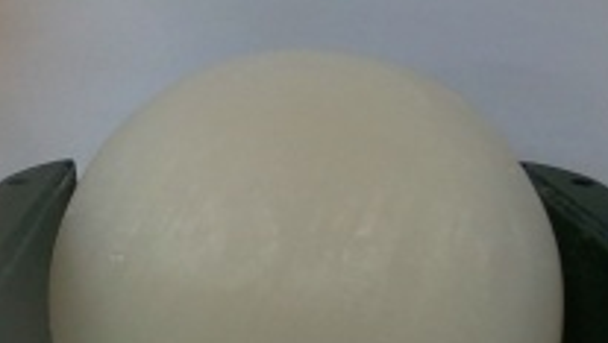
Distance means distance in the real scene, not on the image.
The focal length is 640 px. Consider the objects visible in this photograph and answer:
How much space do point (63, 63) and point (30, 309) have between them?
11.3cm

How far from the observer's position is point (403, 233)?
6.6 centimetres

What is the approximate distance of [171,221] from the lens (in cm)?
6.6

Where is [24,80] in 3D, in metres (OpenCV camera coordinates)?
(-0.077, -0.025, 0.169)

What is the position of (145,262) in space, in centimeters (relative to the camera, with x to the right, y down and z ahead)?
(-1.6, 0.9, 6.5)

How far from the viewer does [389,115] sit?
7.2 cm

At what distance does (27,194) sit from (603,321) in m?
0.073

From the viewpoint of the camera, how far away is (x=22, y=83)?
0.169 meters

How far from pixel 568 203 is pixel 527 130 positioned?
0.075 metres

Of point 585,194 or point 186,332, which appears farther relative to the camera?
point 585,194

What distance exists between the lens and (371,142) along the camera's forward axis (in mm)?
70

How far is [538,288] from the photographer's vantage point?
0.074 meters

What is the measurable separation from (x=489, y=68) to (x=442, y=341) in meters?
0.115

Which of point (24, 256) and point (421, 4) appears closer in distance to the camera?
point (24, 256)

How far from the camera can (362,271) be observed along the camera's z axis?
0.211ft

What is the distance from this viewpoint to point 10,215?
2.99 inches

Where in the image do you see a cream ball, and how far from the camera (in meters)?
(306,279), 0.064 meters

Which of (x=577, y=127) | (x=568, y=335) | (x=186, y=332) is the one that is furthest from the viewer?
(x=577, y=127)
